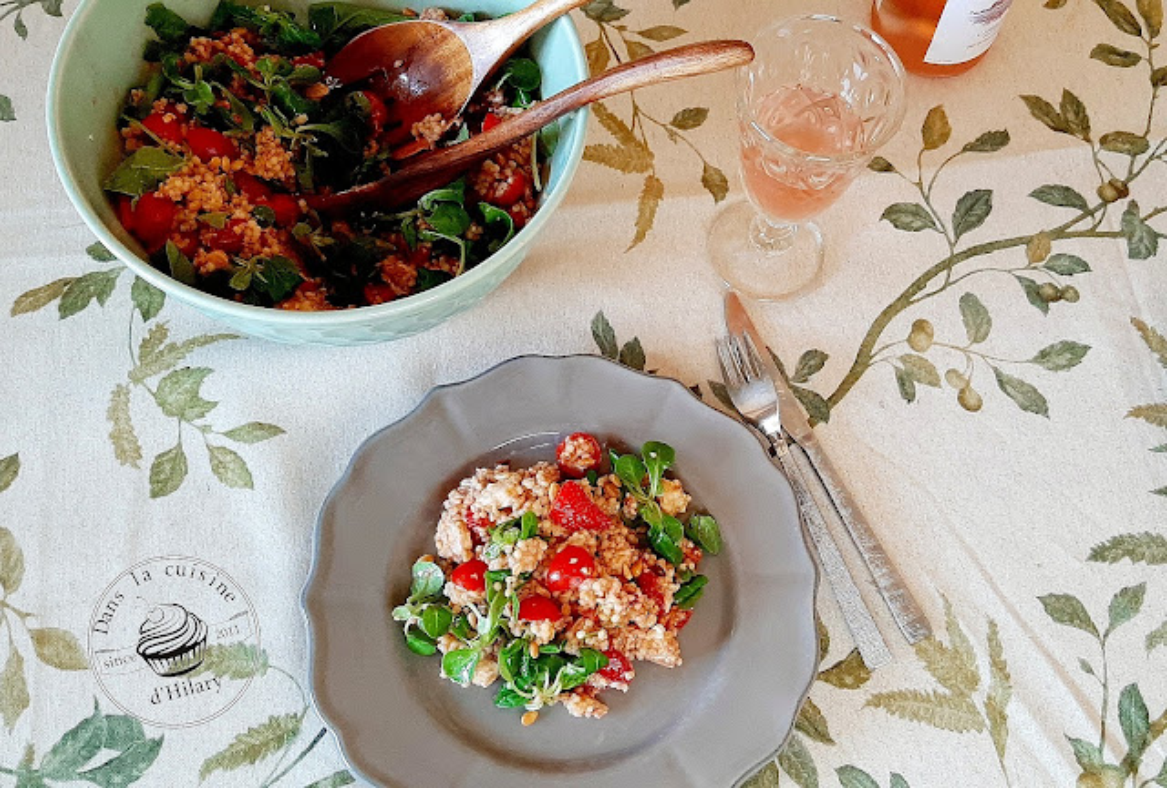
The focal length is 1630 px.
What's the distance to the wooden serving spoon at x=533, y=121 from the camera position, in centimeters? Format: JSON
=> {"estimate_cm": 81.0}
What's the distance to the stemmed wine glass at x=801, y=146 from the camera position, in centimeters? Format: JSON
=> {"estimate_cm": 89.0}
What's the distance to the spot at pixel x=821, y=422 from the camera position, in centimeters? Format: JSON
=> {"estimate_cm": 88.8}
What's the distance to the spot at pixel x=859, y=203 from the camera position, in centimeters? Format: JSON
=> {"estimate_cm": 94.0}
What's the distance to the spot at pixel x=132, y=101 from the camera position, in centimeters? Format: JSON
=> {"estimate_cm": 84.3}
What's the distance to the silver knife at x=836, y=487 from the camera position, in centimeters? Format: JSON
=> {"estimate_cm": 86.1}
